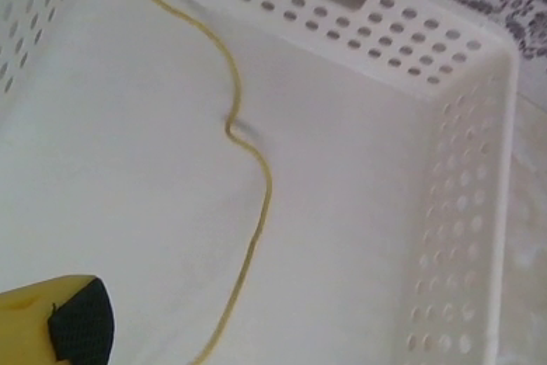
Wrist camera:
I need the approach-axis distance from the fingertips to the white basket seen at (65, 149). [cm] 17.4 centimeters
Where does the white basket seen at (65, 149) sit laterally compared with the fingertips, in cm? left: 14.5 centimeters
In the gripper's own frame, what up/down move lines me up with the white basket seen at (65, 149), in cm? down: 7.3 centimeters
